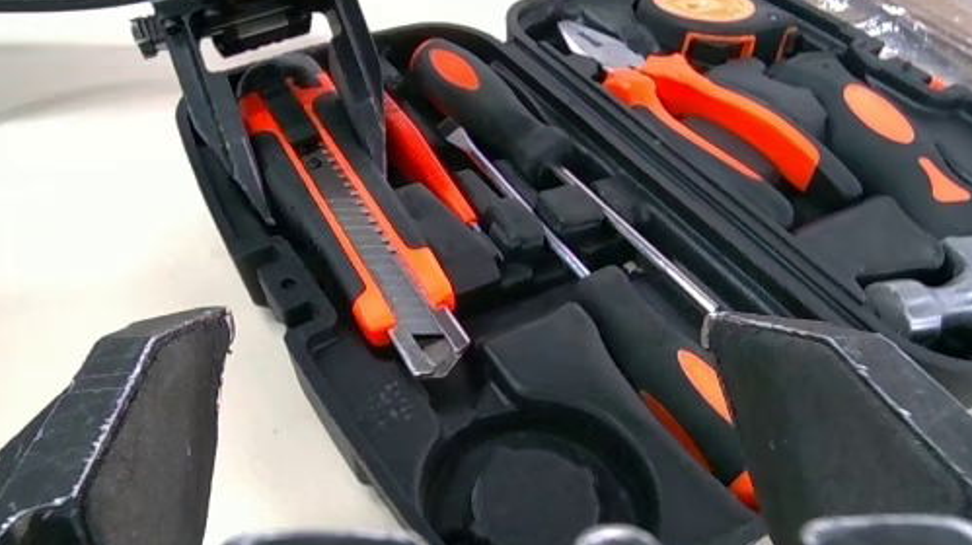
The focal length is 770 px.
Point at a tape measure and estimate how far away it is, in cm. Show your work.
Location: (708, 22)
Endpoints: (643, 23), (793, 23)
Size in pixels = 793 - 643 = 150 px
Real size: about 6.5 cm
Distance from the camera = focal length * real size / size in pixels = 770 * 6.5 / 150 = 33.4 cm
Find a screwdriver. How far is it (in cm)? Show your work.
Location: (332, 193)
Endpoints: (306, 247), (393, 195)
Size in pixels = sqrt((393 - 306)^2 + (247 - 195)^2) = 101 px
Real size: about 3.4 cm
Distance from the camera = focal length * real size / size in pixels = 770 * 3.4 / 101 = 25.9 cm
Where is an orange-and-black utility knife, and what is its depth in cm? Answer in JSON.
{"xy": [665, 86], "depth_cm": 31.5}
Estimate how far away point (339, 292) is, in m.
0.230
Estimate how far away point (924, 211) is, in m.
0.265
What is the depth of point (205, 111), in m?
0.255
